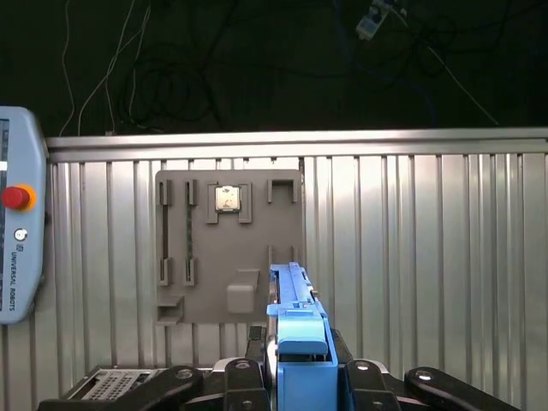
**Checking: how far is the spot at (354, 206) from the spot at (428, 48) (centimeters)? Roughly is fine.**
Somewhere around 116 cm.

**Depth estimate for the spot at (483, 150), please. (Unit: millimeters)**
That's 490 mm.

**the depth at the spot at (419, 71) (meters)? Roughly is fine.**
Close to 1.33 m.

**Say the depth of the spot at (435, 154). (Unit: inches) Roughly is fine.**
I'd estimate 19 in.

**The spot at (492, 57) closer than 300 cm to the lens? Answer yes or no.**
yes

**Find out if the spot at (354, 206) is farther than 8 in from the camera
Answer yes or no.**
yes

